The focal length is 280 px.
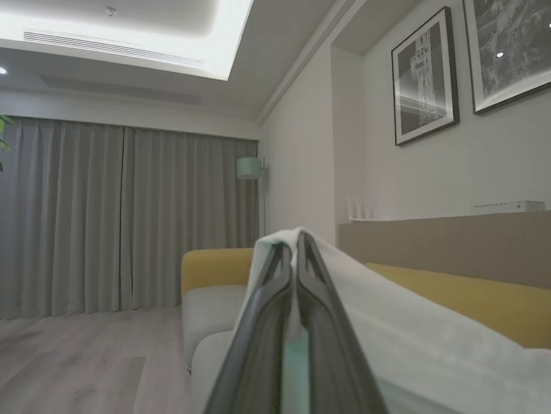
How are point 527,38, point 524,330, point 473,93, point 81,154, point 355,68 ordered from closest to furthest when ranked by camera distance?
1. point 524,330
2. point 527,38
3. point 473,93
4. point 355,68
5. point 81,154

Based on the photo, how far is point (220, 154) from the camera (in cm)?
367.9

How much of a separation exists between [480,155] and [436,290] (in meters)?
0.761

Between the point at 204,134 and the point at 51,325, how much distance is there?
8.302ft

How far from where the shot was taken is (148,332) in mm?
2345

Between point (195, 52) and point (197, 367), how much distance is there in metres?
2.706

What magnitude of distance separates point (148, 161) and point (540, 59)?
347.7cm

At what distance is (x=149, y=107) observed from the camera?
342.5 centimetres

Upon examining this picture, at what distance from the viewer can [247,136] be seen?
3.760 metres

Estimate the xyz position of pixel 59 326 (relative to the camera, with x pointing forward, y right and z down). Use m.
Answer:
(2.534, -1.954, 1.086)

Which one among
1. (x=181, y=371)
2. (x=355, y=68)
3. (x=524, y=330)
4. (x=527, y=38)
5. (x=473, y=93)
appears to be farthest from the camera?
(x=355, y=68)

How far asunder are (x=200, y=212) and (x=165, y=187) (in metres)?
0.499

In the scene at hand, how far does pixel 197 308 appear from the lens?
5.939ft

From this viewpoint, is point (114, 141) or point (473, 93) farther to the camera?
point (114, 141)

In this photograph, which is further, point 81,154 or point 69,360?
point 81,154

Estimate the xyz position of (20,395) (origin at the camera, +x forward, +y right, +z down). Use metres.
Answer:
(1.399, -1.325, 0.977)

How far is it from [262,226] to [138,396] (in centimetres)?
233.3

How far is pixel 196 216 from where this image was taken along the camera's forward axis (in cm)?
349.0

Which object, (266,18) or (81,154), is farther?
(81,154)

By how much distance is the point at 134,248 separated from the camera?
3245mm

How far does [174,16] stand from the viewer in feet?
7.566

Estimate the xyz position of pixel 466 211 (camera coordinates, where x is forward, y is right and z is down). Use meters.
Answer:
(1.242, 0.895, 0.021)

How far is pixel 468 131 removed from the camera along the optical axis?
1255 millimetres
